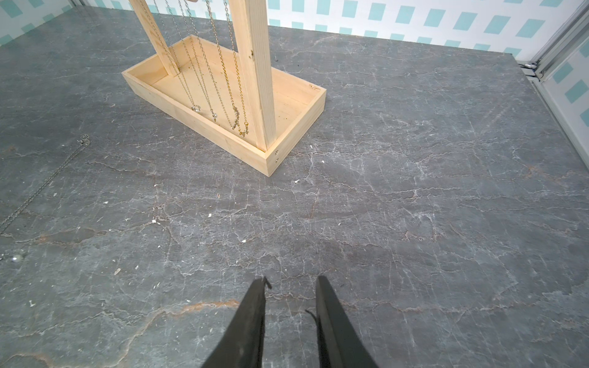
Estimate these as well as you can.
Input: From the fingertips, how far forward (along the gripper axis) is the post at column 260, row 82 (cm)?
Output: 14.8 centimeters
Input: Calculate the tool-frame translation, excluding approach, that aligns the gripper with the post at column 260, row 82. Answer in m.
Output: 0.029 meters to the left, then 0.077 meters up
